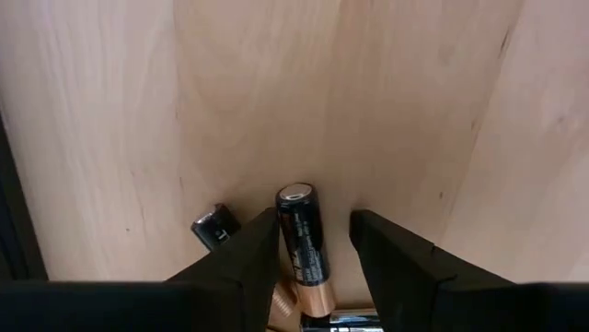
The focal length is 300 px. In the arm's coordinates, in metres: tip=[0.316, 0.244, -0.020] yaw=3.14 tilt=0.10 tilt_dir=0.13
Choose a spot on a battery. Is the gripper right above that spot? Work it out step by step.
Battery: at (303, 241)
Spot straight below the gripper: (324, 221)
Offset right in the picture ~ -0.007 m
Offset up in the picture ~ 0.002 m
Picture right, in the arm's axes = (cos(yaw), sin(yaw)) = (cos(3.14), sin(3.14)) = (-1.000, 0.002)
Picture up, in the arm's axes = (-sin(yaw), cos(yaw)) = (-0.002, -1.000)
Move = offset right * picture right + offset up * picture up = -0.007 * (-1.000, 0.002) + 0.002 * (-0.002, -1.000) = (0.007, -0.002) m
Target = tip + move = (0.316, 0.244) + (0.007, -0.002) = (0.323, 0.242) m
Length of the move = sqrt(0.007**2 + (-0.002)**2) = 0.007 m
Lined up (within 0.02 m)? 0.007 < 0.02, so yes
